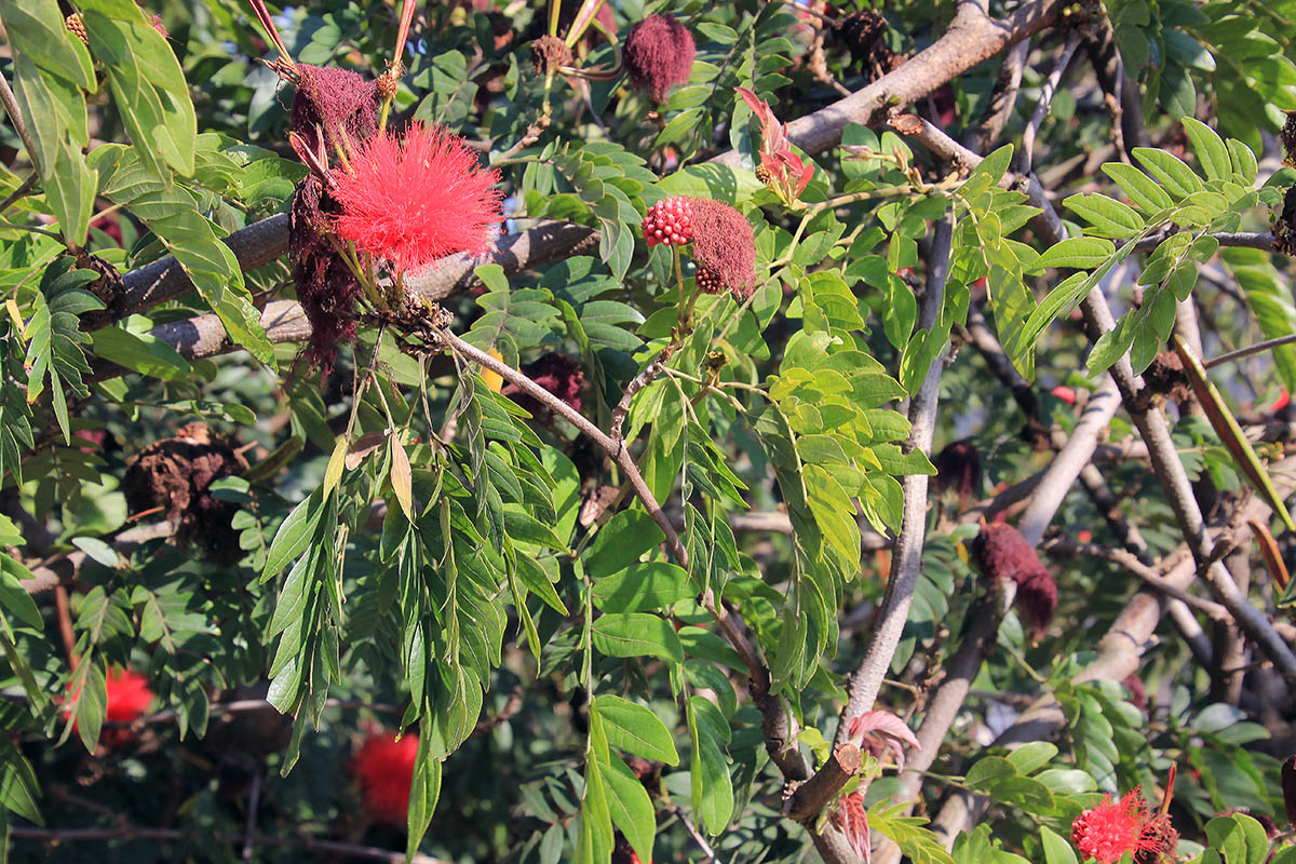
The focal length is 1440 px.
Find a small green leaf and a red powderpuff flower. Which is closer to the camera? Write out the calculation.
Small green leaf: pixel (642, 586), depth ≈ 60.5 cm
Red powderpuff flower: pixel (416, 197), depth ≈ 50.7 cm
Depths: 50.7 < 60.5
Closer to the camera: red powderpuff flower
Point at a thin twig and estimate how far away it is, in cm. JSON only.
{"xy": [675, 547], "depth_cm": 57.9}
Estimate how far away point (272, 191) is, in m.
0.606
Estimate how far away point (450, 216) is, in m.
0.519
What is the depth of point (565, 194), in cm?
66.2
